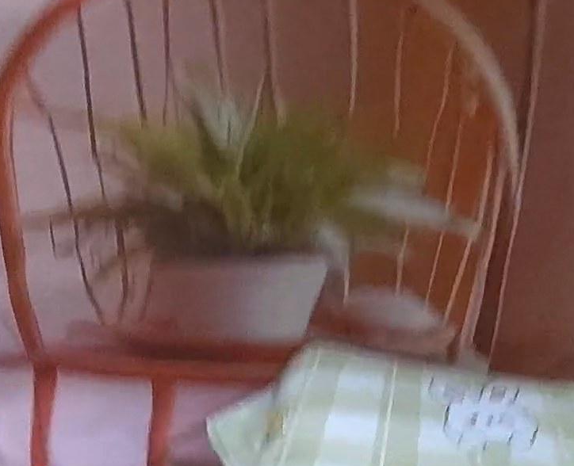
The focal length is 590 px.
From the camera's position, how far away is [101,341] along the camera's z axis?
0.488 m

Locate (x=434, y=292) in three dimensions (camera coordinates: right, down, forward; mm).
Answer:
(116, 43, 460)

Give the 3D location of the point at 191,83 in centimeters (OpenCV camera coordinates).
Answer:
(-6.3, -10.5, 40.0)

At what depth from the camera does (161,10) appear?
37.6 cm

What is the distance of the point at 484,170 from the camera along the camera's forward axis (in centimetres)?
41.1

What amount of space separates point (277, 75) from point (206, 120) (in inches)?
2.32

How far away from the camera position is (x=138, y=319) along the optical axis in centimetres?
48.2

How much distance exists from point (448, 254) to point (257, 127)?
17.0cm

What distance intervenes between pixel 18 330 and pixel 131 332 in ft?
0.335

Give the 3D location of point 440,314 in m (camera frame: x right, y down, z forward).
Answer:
(0.124, 0.061, 0.466)

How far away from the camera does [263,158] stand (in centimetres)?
42.5

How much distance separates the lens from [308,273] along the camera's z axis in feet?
1.524

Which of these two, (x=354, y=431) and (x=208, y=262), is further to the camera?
(x=208, y=262)

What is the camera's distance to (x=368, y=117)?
40.6 centimetres

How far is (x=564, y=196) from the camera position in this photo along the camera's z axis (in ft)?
1.343

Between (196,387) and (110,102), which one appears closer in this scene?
(110,102)

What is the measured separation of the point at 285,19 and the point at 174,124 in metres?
0.108

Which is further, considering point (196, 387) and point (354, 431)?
point (196, 387)

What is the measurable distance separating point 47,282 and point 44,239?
39mm

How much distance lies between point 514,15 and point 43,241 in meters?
0.386

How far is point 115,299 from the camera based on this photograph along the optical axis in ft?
1.553
